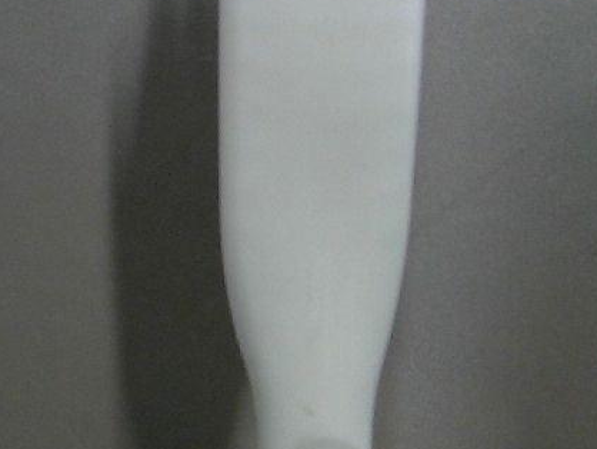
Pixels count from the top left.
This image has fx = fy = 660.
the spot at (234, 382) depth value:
8.9 in
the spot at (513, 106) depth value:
9.1 in
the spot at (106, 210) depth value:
8.6 in
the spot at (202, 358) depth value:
8.8 in
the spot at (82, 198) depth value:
8.5 in
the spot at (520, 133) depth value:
9.2 in
